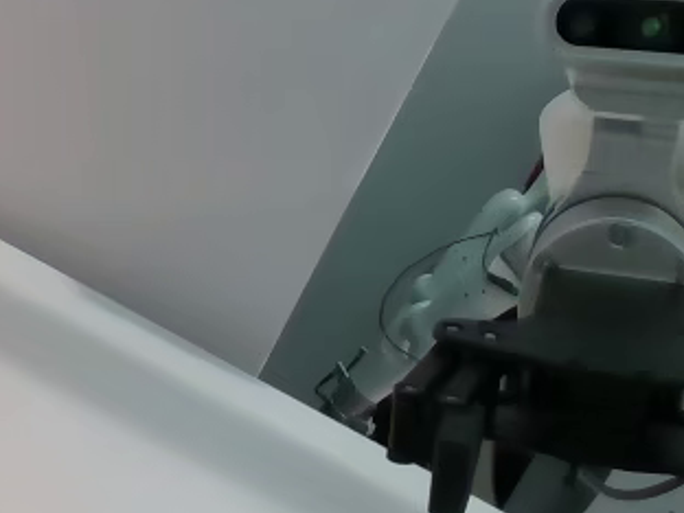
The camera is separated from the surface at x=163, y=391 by 68.5 centimetres.
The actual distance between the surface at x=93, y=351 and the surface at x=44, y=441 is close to 14.1 centimetres.
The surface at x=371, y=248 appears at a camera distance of 238.5 centimetres.
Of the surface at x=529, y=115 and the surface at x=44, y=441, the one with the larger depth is the surface at x=529, y=115.
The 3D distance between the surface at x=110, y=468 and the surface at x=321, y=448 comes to 19.3 centimetres.
